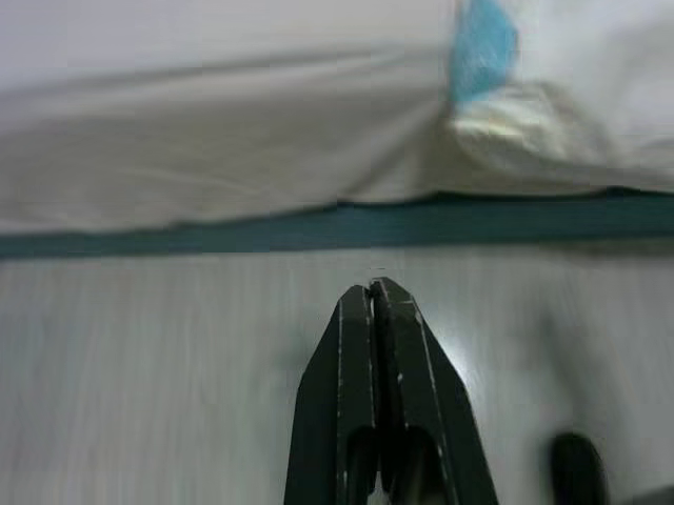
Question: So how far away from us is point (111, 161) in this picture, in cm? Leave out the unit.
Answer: 39.6

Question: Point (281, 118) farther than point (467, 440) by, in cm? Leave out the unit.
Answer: 29.3

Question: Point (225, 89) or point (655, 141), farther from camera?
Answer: point (225, 89)

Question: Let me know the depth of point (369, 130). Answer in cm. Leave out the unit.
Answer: 37.5

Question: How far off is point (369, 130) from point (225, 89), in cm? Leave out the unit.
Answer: 12.3

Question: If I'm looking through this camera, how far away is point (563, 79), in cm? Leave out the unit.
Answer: 27.9

